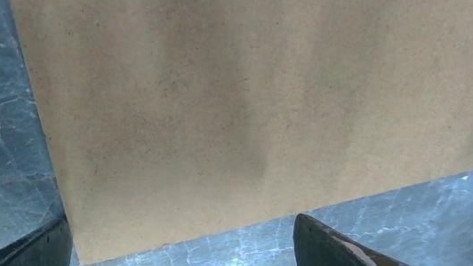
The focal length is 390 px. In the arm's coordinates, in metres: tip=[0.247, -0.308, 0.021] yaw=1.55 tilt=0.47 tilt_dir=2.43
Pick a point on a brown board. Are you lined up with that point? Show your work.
Brown board: at (244, 83)
Going straight down, the gripper lands at: (171, 206)
Error right in the picture ≈ 0.028 m
Error up in the picture ≈ 0.050 m
Picture right, in the arm's axes = (cos(yaw), sin(yaw)) = (cos(1.55), sin(1.55)) = (0.021, 1.000)
Picture up, in the arm's axes = (-sin(yaw), cos(yaw)) = (-1.000, 0.021)
Move = error right × picture right + error up × picture up = 0.028 × (0.021, 1.000) + 0.050 × (-1.000, 0.021) = (-0.049, 0.029) m
Goal = tip + move = (0.247, -0.308) + (-0.049, 0.029) = (0.198, -0.279) m
Length of the move = √((-0.049)² + 0.029²) = 0.057 m
Lined up (within 0.02 m)? 0.057 ≥ 0.02, so no
